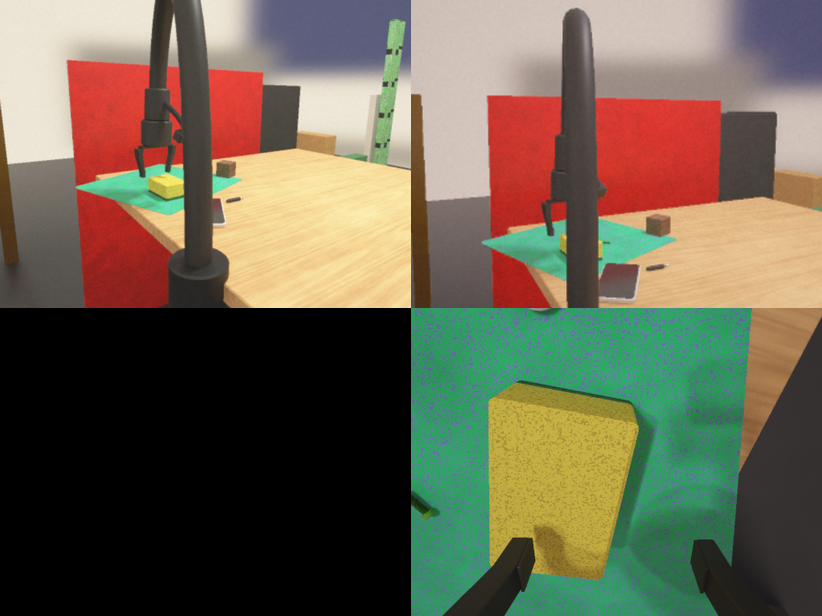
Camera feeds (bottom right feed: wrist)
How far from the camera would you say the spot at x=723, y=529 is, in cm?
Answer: 19.5 centimetres
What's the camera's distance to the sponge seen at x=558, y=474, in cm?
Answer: 12.6 centimetres
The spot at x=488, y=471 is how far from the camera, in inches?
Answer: 6.7 inches
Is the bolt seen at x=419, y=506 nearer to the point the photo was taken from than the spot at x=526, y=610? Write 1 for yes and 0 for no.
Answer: 1
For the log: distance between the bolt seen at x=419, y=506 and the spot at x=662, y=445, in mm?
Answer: 155 millimetres
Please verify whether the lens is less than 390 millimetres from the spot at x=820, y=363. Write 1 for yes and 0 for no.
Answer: 0
